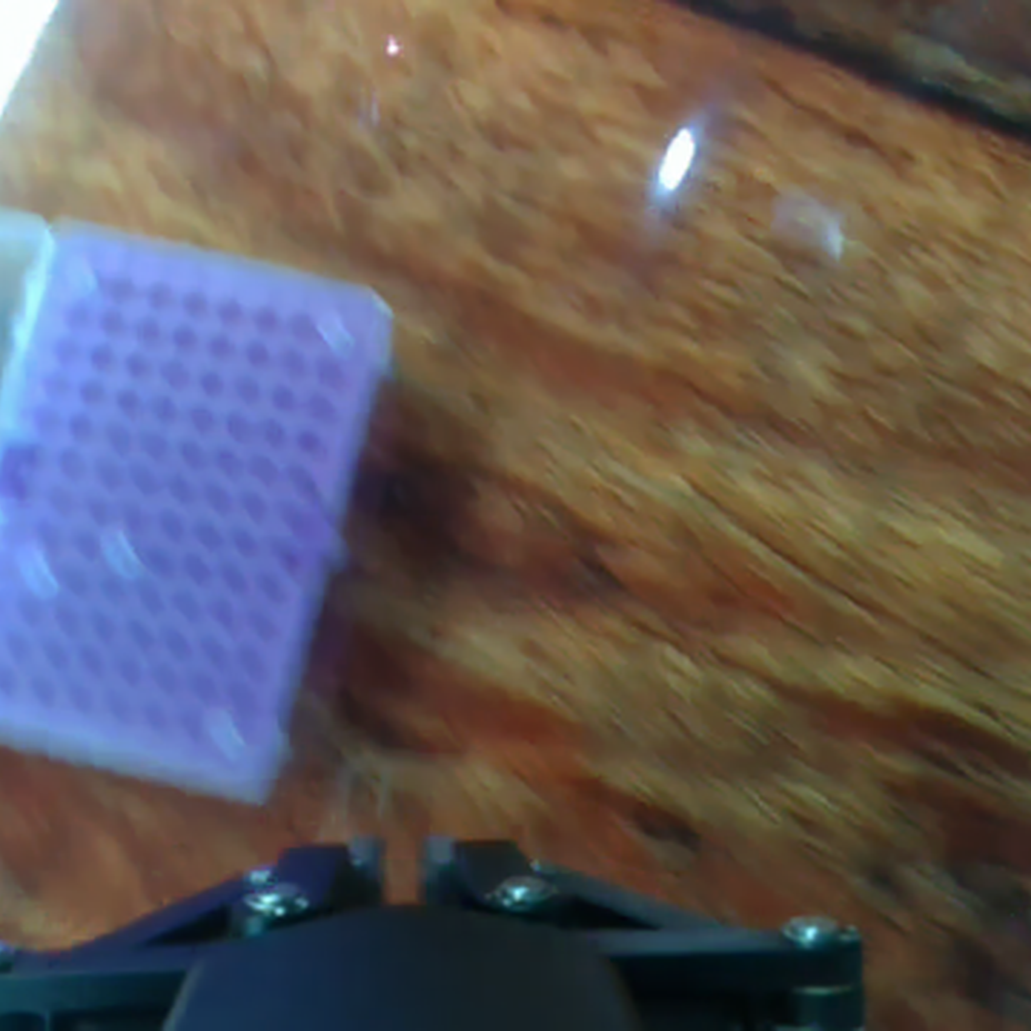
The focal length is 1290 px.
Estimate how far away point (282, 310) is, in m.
0.306
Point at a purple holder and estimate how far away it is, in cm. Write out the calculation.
Pixel: (144, 557)
Edges: (91, 763), (220, 255)
Size in pixels = sqrt((220 - 91)**2 + (763 - 255)**2) = 524 px
Physical size ~ 12.3 cm
Depth = focal length * physical size / size in pixels = 1290 * 12.3 / 524 = 30.3 cm
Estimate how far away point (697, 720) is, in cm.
33.8
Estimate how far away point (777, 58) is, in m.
0.353
